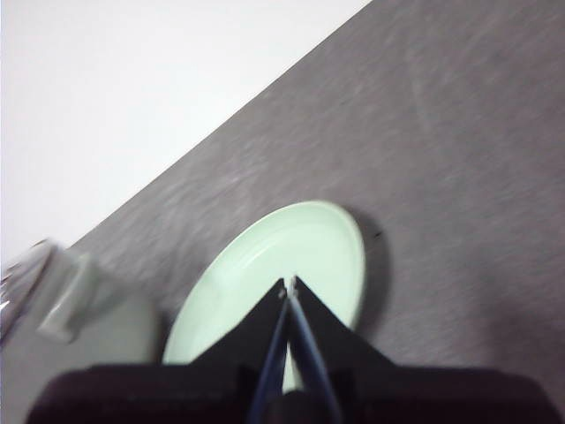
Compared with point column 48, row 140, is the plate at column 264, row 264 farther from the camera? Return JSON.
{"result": false}
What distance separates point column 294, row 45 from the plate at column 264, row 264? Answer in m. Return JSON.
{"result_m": 0.502}
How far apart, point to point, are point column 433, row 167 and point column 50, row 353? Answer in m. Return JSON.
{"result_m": 0.318}
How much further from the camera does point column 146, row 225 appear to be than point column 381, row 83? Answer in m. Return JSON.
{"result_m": 0.258}
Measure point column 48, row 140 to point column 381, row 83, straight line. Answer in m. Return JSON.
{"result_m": 0.730}
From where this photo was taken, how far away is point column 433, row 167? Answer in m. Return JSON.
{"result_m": 0.309}
